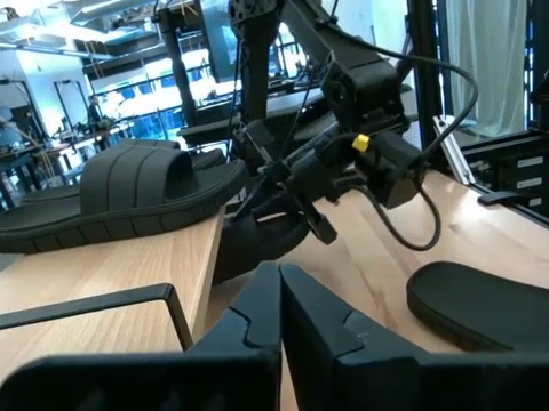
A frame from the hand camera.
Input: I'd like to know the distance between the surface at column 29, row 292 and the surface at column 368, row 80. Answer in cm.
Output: 39.1 cm
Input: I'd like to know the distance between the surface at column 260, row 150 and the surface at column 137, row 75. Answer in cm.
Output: 481.6 cm
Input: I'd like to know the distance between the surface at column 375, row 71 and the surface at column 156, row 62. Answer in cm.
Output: 482.4 cm
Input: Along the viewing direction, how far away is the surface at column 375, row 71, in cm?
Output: 43.3 cm
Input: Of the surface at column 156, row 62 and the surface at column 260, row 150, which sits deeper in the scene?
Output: the surface at column 156, row 62
